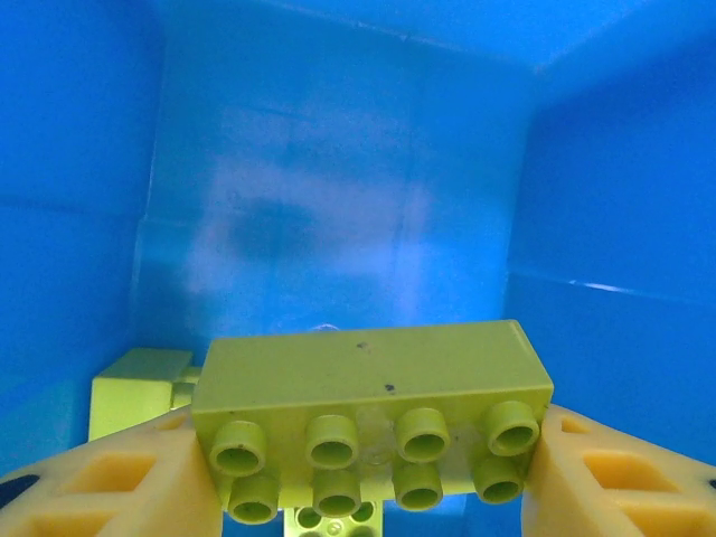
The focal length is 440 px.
| estimated depth of the lime green two-by-four brick at (369,386) | 77 millimetres. |
| estimated depth of point (154,269) | 137 millimetres. |
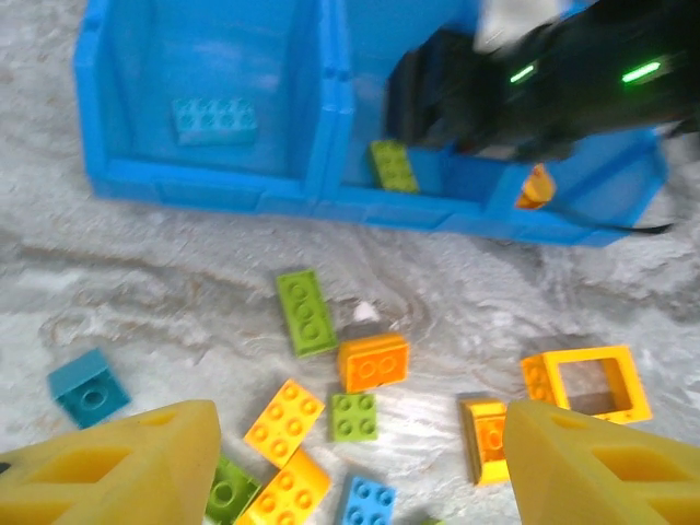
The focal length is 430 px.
| estimated depth of the long green brick at (304,312) | 327 millimetres. |
| estimated depth of point (144,336) | 293 millimetres. |
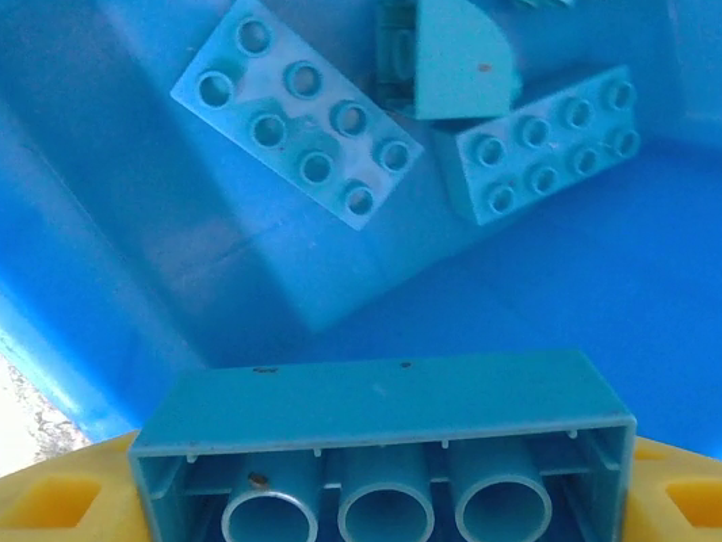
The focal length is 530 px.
| estimated depth of the teal plate at (298,123) | 141 millimetres. |
| estimated depth of the teal brick at (379,405) | 76 millimetres. |
